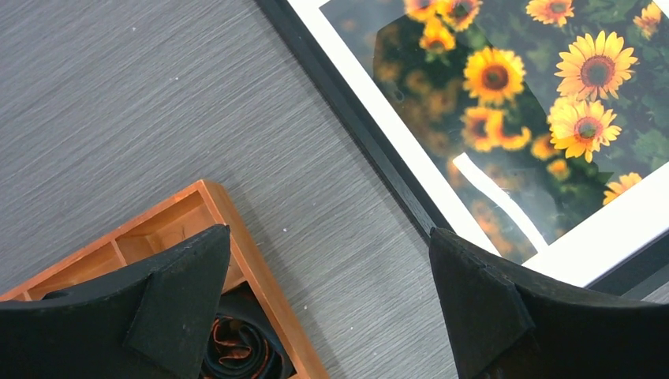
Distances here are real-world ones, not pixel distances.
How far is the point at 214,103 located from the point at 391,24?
0.617ft

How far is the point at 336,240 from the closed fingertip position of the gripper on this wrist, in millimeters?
168

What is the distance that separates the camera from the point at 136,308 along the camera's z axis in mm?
78

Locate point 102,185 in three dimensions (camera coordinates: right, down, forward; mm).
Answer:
(-228, -6, 333)

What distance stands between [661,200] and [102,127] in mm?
526

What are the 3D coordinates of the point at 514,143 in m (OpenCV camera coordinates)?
(0.164, -0.044, 0.308)

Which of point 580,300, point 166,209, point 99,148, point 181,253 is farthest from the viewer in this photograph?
point 99,148

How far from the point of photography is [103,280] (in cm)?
8.6

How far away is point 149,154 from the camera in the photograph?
0.33 m

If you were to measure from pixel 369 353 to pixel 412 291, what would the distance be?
0.07m

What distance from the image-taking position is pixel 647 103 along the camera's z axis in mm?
304

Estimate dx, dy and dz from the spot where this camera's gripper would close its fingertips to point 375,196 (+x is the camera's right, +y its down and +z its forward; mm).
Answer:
(41, -14, 167)

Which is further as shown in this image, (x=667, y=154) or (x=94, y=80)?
(x=94, y=80)

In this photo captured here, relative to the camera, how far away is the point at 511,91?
31.3cm

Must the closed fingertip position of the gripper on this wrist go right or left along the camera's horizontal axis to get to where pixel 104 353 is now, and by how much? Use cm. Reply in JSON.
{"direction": "left", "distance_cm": 4.4}

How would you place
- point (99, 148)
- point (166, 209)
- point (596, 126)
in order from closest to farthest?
point (166, 209) < point (596, 126) < point (99, 148)

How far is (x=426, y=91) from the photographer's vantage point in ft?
1.04

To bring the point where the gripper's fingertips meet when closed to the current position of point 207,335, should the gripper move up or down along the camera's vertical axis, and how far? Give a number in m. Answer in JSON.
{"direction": "down", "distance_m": 0.034}

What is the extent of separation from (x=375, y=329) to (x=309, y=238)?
0.330 ft

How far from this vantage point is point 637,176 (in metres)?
0.30

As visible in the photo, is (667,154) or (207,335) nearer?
(207,335)

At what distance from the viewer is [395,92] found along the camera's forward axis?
0.32 m

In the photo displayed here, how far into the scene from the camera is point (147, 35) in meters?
0.34

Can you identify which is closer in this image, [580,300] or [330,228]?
[580,300]

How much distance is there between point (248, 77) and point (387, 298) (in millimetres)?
249

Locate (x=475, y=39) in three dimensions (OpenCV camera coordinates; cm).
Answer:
(13.3, -14.3, 32.0)

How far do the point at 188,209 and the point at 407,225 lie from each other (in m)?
0.20
